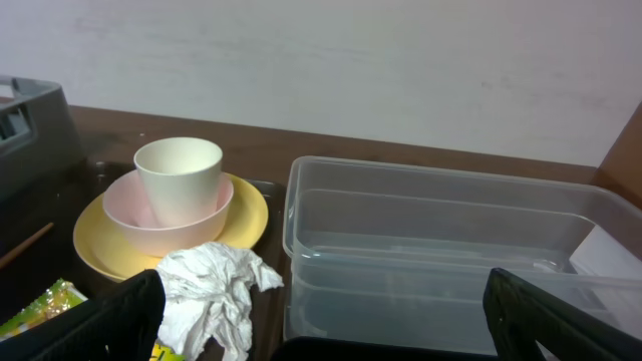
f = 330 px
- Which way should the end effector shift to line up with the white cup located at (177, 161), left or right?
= left
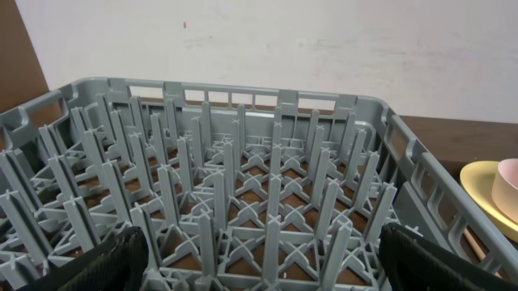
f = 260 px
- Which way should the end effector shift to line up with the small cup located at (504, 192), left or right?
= right
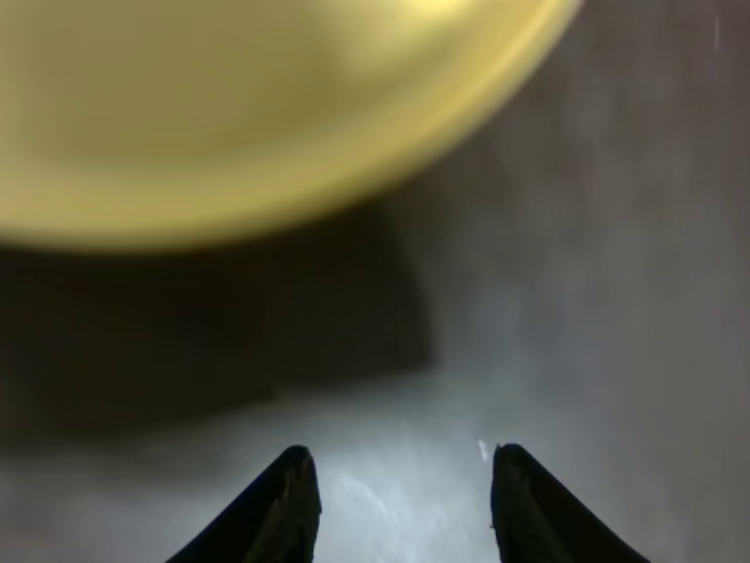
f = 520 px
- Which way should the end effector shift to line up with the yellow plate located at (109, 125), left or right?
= left
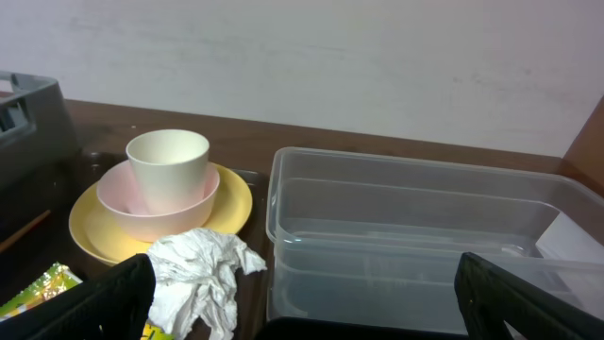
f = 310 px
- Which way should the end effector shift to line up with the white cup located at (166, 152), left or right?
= left
